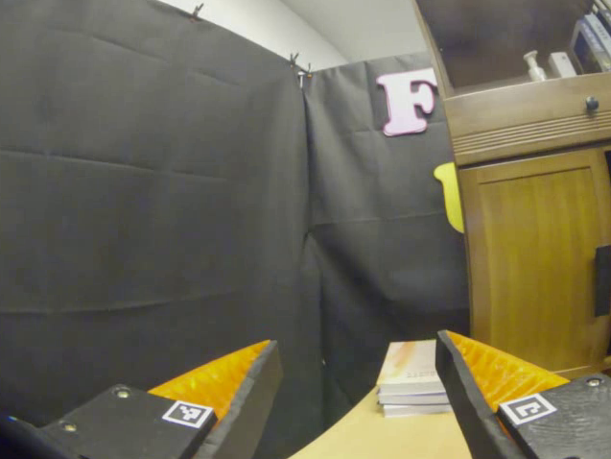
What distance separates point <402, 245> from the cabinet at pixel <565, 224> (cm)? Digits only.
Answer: 75.4
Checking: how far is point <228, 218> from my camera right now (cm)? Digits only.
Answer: 94.8
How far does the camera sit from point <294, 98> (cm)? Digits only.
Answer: 133.6
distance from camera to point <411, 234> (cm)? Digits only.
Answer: 113.8
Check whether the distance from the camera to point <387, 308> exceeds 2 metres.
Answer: No.
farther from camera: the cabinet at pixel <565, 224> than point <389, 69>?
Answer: No.
